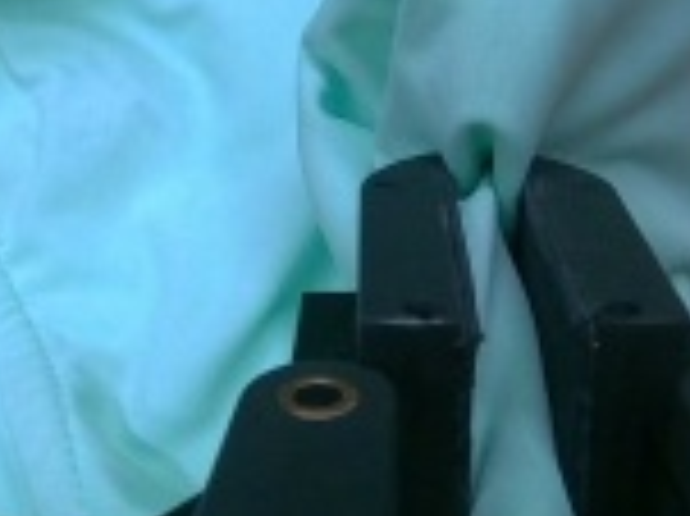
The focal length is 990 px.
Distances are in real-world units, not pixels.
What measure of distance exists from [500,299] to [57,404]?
62mm

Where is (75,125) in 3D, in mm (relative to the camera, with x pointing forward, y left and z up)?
(161, 43, 22)

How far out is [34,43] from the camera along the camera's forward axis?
16.9 centimetres

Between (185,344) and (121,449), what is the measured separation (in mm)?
16

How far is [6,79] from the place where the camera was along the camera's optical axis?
0.166 metres

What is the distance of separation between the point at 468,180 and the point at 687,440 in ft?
0.133

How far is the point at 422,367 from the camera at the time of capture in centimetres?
7.6

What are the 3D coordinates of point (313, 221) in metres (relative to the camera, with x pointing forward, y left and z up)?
(0.144, 0.004, 0.006)

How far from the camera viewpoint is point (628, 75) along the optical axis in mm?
102

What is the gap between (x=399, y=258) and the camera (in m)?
0.084

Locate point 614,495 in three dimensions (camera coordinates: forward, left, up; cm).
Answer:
(7.8, -2.1, -1.8)

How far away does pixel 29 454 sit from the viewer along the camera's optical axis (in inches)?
4.75

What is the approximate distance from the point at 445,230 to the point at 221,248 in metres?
0.062

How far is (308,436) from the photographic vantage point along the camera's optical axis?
0.221 feet

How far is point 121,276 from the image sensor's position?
143mm

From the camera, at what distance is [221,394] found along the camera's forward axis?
129 millimetres
